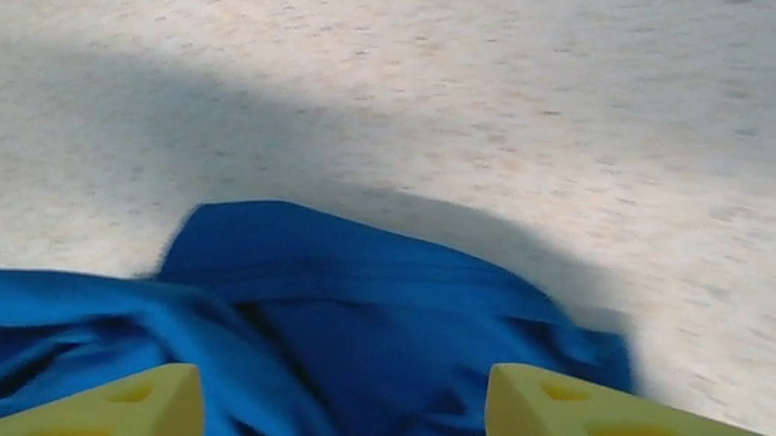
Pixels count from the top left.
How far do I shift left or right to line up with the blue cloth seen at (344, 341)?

right 0.2cm

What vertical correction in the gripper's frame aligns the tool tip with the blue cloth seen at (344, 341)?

down 10.3cm

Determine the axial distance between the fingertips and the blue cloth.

roughly 12.6cm

